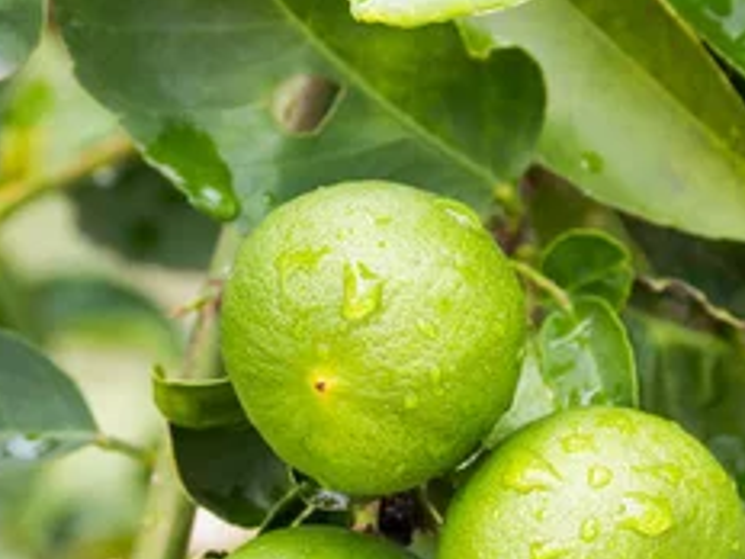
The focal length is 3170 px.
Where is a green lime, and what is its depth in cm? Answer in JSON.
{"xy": [374, 335], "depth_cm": 46.0}
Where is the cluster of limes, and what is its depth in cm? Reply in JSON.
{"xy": [518, 538], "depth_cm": 45.5}
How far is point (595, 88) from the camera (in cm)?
54.2
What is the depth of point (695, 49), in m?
0.533
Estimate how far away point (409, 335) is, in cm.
45.9
